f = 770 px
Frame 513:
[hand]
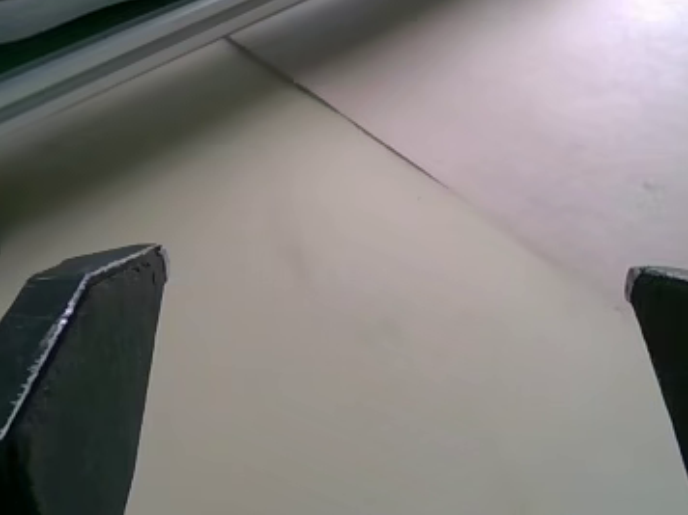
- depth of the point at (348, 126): 13.9 inches
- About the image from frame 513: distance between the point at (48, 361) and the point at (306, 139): 11.3 inches
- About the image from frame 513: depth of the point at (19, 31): 11.3 inches
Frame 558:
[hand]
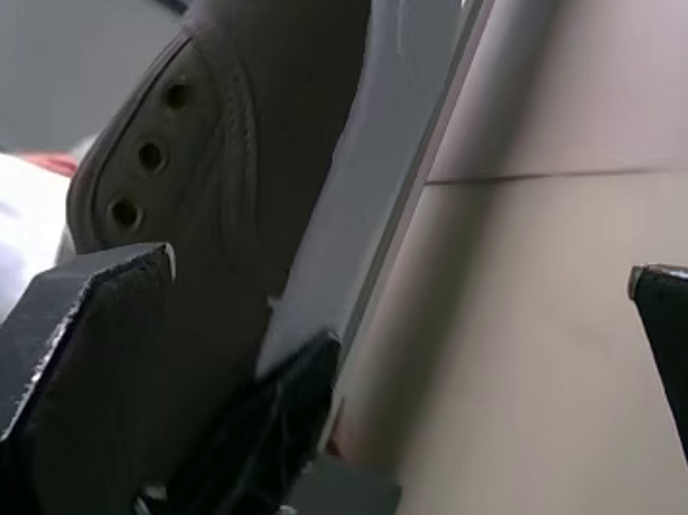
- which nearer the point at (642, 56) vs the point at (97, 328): The point at (97, 328)
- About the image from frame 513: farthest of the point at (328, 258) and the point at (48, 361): The point at (328, 258)
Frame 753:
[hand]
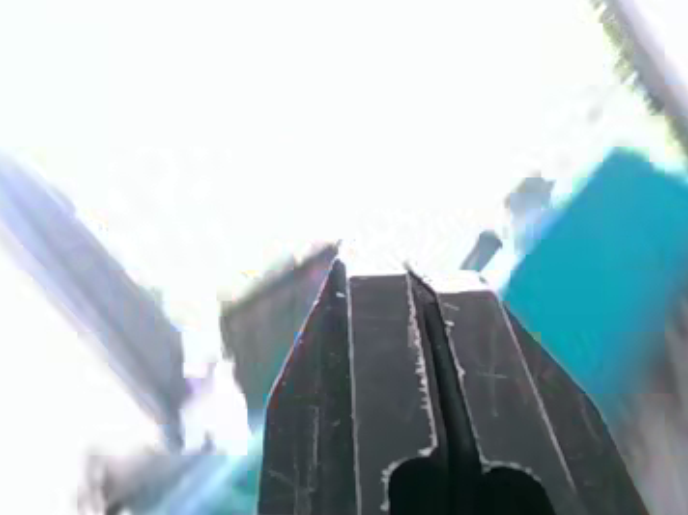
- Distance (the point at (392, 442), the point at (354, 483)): 0.2 inches
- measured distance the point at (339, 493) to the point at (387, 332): 0.7 inches
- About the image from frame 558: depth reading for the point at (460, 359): 14.0 inches
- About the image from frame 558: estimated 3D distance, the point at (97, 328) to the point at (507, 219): 12.7 inches
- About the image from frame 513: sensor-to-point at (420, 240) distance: 11.5 inches
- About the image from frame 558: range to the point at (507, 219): 14.9 inches
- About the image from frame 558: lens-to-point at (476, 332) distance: 14.0 inches
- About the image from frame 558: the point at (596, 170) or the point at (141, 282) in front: The point at (141, 282)
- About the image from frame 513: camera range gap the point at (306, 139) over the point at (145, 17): 1.9 inches
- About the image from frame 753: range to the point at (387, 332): 2.9 inches
